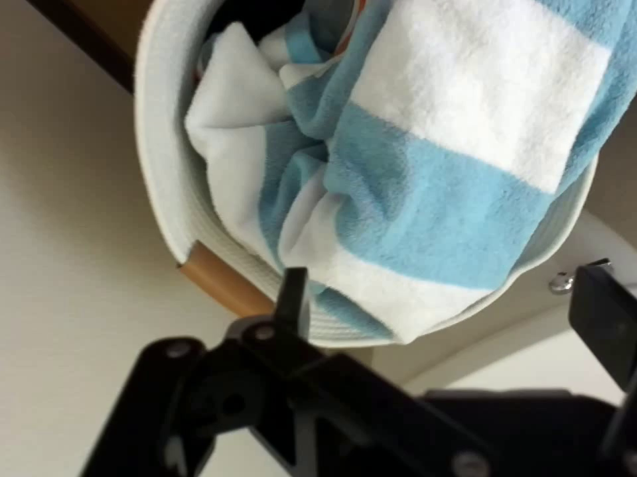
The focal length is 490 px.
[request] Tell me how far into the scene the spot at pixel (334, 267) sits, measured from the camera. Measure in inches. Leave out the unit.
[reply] 14.6
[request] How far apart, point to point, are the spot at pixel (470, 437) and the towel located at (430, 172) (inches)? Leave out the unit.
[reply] 10.6
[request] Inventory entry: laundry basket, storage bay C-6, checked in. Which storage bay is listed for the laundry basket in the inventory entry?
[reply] The laundry basket is listed in storage bay C-6.
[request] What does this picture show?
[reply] A black gripper is near a white woven basket with a brown tab, which holds a blue and white striped towel.
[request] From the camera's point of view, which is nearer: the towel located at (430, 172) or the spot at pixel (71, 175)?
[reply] towel located at (430, 172)
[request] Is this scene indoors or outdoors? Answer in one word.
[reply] Indoors
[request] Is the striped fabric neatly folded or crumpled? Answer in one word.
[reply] Crumpled
